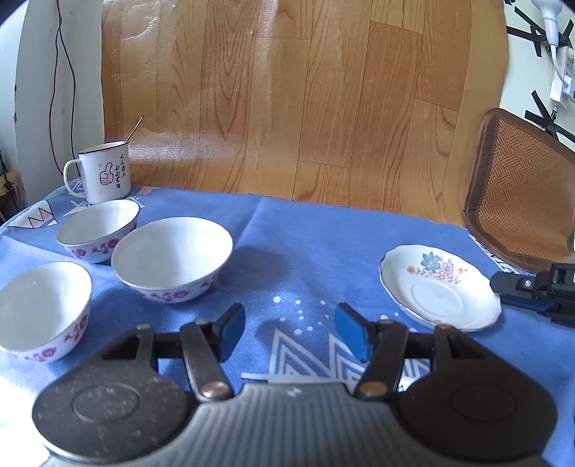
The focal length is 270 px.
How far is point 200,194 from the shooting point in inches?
14.74

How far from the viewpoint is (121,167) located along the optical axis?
0.330 meters

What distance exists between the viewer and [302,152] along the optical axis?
0.422m

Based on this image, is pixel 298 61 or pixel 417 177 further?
pixel 417 177

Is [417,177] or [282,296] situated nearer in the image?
[282,296]

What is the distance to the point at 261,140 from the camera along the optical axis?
1.371 feet

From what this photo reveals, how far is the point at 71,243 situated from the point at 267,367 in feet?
0.689

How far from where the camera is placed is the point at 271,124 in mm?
404

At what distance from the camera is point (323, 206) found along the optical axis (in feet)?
1.263

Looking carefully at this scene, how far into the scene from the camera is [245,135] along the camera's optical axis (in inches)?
16.40

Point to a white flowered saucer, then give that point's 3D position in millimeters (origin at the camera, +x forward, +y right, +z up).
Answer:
(439, 287), at (218, 133, -38)

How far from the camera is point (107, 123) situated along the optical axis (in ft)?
1.332

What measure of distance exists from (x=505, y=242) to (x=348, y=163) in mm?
296

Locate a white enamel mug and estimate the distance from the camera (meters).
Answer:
(104, 172), 0.309 meters

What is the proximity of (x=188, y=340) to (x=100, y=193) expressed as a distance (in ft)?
1.190

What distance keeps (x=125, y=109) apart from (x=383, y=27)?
0.481 m

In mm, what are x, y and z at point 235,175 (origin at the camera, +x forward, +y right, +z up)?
(422, -97, 116)

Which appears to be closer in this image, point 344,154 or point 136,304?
point 136,304

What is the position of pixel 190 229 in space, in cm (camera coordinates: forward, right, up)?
(21.3, -8.7, 1.5)
